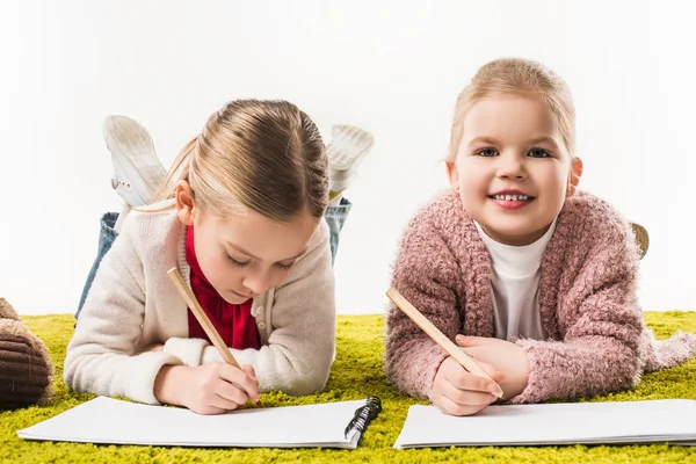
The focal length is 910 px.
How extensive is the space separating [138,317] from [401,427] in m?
0.43

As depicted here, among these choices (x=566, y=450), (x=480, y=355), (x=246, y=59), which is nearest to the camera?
(x=566, y=450)

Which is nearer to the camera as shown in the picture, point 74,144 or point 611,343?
point 611,343

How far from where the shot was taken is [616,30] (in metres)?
2.74

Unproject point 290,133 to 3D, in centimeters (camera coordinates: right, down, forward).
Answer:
(-7, -12, 114)

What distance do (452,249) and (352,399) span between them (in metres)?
0.27

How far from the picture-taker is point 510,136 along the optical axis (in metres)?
1.23

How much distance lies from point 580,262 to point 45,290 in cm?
188

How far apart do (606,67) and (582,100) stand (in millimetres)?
120

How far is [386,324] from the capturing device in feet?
4.42

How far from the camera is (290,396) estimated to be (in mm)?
1248

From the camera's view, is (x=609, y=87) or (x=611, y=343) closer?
(x=611, y=343)

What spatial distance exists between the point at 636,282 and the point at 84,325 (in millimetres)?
787

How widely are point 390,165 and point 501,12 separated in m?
0.56

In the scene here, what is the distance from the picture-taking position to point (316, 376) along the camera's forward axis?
1.27 m

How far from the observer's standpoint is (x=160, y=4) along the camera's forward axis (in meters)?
2.74

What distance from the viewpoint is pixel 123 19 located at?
108 inches

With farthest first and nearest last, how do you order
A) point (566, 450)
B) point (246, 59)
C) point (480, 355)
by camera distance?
point (246, 59) → point (480, 355) → point (566, 450)

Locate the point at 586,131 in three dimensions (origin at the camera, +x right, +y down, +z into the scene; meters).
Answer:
(0.71, -0.30, 2.74)

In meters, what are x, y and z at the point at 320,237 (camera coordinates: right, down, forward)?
(-0.04, 0.01, 1.29)

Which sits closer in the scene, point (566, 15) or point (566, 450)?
point (566, 450)

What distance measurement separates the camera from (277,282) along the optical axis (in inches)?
45.6

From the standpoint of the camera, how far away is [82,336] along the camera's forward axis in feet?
4.15
